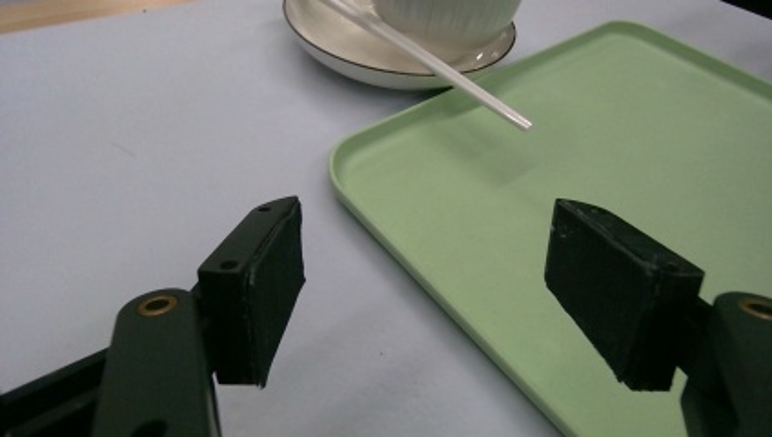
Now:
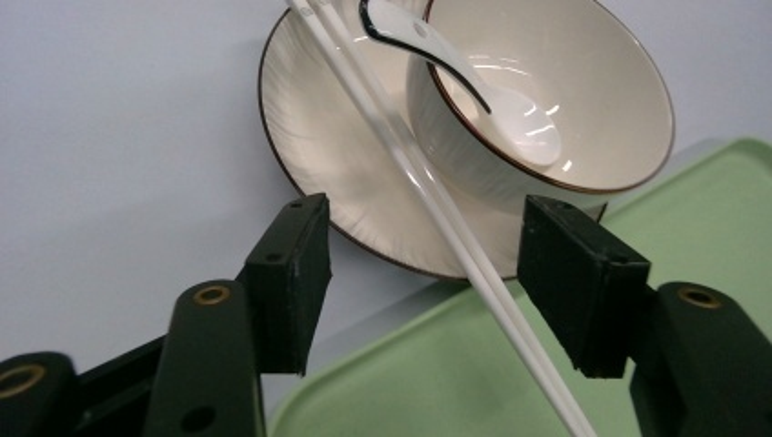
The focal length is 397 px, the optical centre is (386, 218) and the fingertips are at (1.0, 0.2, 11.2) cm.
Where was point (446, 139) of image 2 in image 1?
[411, 3]
